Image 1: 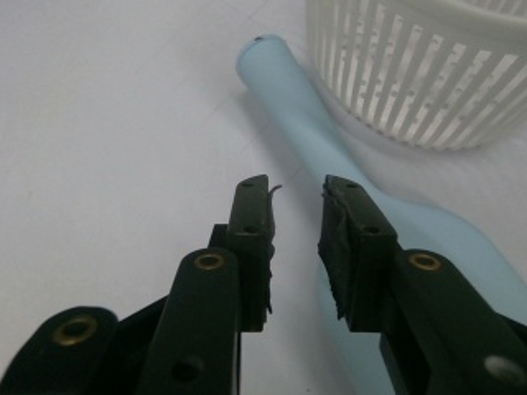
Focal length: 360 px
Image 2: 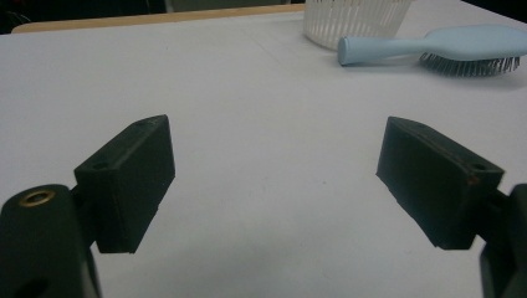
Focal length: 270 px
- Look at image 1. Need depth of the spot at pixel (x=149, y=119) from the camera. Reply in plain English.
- The spot at pixel (x=149, y=119) is at a depth of 20.9 cm.
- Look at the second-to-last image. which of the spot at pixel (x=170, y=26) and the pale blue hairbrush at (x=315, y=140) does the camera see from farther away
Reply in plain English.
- Measured from the camera, the farther of the spot at pixel (x=170, y=26) and the pale blue hairbrush at (x=315, y=140) is the spot at pixel (x=170, y=26).
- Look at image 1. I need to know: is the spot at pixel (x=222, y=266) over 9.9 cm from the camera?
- Nope.
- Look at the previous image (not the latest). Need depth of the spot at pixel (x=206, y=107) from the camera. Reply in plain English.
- The camera is separated from the spot at pixel (x=206, y=107) by 20.6 cm.
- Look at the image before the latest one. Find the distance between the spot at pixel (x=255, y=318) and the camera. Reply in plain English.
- Looking through the camera, the spot at pixel (x=255, y=318) is about 8.2 cm away.
